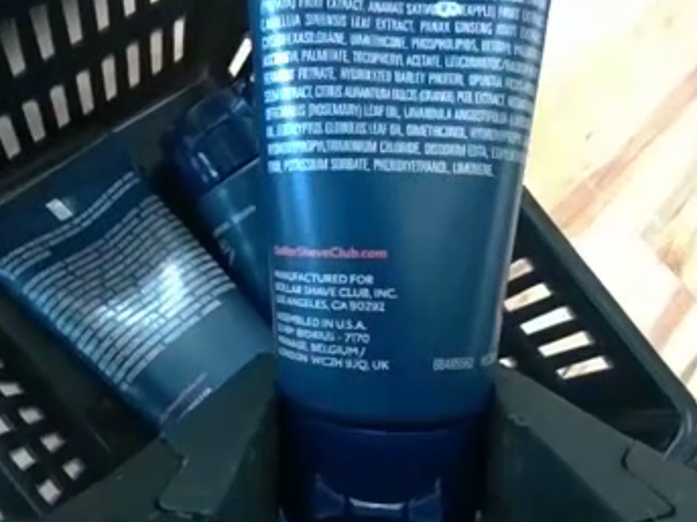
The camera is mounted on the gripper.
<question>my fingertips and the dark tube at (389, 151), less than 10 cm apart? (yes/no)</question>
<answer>yes</answer>
